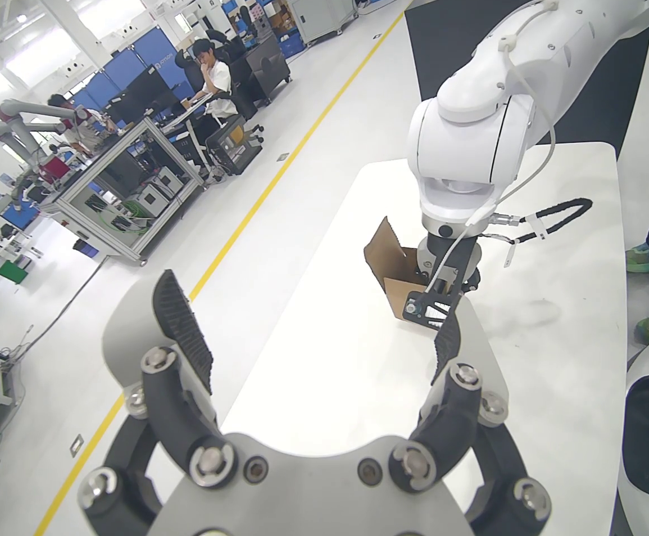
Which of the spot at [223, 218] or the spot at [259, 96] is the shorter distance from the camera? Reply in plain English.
Closer: the spot at [223, 218]
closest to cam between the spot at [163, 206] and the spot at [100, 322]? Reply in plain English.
The spot at [100, 322], by the look of it.
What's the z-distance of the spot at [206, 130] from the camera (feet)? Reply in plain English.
9.6 feet, roughly.
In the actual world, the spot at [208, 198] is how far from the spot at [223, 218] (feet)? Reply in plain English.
I'd say 2.1 feet.
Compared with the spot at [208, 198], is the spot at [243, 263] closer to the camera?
Yes.
